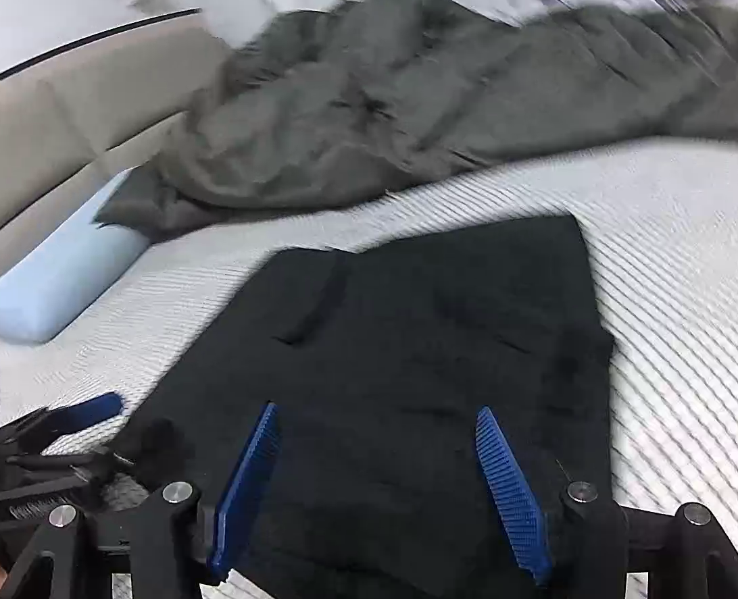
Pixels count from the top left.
The z-distance from the camera to point <37, 290> is 64 cm.
Comparing how far point <336, 32> and point <332, 163> are from the camera, the nearer is point <332, 163>.
Looking at point <287, 338> and point <292, 417>, what sits nearer the lens is point <292, 417>.
